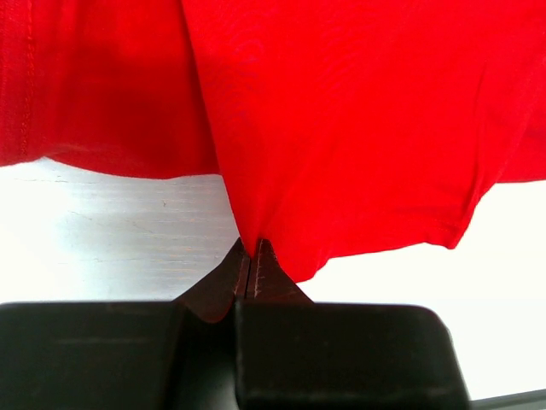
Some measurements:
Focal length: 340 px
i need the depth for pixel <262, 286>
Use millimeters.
91 millimeters
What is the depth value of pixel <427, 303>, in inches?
9.5 inches
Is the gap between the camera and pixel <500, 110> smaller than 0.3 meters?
yes
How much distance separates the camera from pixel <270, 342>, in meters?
0.032 meters
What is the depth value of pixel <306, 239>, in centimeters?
17.2 centimeters
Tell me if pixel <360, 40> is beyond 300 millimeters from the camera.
no
